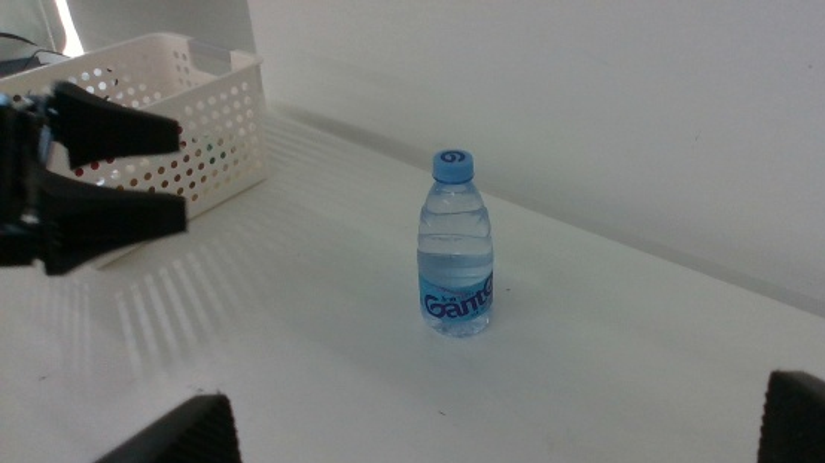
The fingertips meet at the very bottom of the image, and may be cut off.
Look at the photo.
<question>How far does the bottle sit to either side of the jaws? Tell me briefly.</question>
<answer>Roughly 2.4 cm left.</answer>
